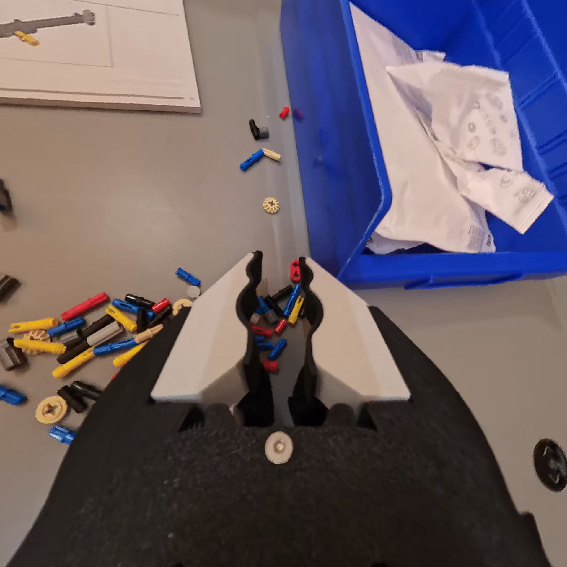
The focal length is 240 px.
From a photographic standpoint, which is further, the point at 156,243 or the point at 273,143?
the point at 273,143

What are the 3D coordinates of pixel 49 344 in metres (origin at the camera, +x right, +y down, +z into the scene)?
(-0.123, 0.032, 0.125)

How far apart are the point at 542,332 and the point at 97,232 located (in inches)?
14.58

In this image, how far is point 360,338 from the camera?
8.0 centimetres

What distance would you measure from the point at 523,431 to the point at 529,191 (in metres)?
0.184

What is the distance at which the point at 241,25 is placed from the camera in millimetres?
226

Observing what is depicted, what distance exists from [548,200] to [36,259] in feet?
1.138

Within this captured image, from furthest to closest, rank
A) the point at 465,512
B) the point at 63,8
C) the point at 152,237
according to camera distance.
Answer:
the point at 63,8 → the point at 152,237 → the point at 465,512

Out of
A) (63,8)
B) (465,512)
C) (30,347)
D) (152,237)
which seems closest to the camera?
(465,512)

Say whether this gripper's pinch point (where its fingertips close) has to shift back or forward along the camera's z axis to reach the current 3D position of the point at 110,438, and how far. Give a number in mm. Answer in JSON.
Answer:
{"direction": "back", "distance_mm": 97}

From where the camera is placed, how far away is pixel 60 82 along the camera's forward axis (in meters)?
0.166

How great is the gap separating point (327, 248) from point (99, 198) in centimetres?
15.2

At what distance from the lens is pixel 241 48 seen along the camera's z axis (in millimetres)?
219

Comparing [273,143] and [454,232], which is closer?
[454,232]

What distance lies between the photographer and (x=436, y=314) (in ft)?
0.644

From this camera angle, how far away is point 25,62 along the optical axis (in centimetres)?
16.3

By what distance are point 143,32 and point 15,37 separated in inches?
3.33

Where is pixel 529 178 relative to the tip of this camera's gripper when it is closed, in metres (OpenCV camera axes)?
(0.177, -0.060, 0.018)

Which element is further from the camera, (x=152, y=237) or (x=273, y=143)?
(x=273, y=143)

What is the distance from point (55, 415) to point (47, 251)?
9.2cm

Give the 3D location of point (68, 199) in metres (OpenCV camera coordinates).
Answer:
(-0.137, -0.054, 0.152)

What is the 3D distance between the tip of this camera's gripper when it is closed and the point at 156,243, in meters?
0.084

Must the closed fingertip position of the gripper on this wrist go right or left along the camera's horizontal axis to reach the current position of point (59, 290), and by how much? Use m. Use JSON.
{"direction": "left", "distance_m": 0.129}

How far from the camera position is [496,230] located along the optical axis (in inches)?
8.82

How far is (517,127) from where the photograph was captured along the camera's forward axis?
0.680 feet

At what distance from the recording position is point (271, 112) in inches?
8.22

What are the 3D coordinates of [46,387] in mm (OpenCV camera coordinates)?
(-125, 55, 126)
